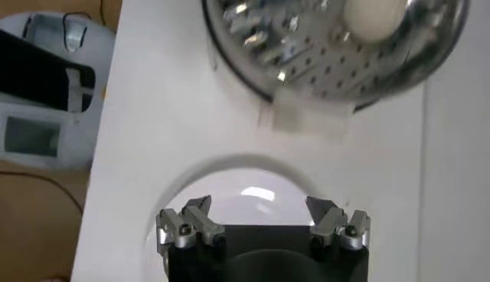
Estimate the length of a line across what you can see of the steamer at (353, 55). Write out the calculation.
Real span ≈ 24.5 cm
Opposite edges: (220, 55), (449, 55)
Apparent span = 449 − 220 = 229 px
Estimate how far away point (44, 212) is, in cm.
105.9
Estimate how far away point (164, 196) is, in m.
0.415
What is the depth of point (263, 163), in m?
0.442
